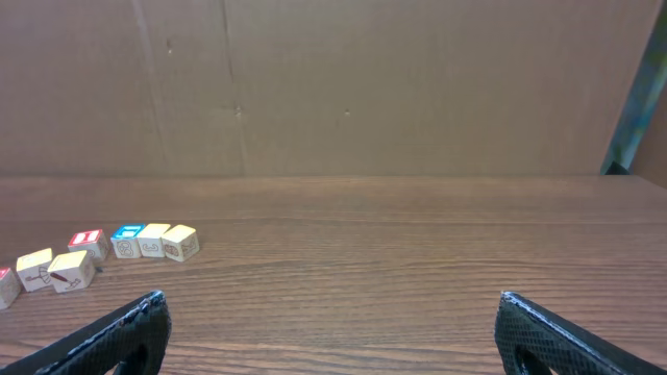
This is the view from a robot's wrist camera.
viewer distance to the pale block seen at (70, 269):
35.5 cm
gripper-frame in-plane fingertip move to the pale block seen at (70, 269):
27.7 cm left, 15.6 cm down
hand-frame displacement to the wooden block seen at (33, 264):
31.9 cm left, 15.3 cm down, 21.7 cm forward
